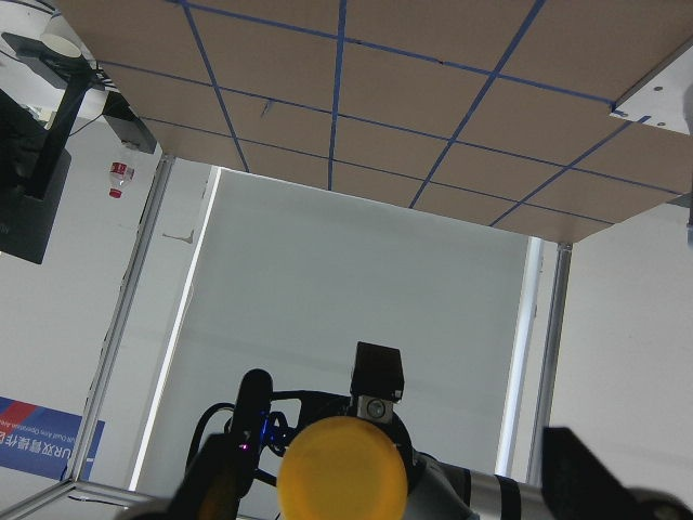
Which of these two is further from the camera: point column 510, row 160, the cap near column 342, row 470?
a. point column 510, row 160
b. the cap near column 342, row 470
a
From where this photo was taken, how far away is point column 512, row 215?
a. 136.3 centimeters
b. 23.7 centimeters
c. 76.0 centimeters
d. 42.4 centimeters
a
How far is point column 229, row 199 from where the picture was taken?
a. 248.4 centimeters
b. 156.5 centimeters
a
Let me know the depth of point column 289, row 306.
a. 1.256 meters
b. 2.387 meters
b
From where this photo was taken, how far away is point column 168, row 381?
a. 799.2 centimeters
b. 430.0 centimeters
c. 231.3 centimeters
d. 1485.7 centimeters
c
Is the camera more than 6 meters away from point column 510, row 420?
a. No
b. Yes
a
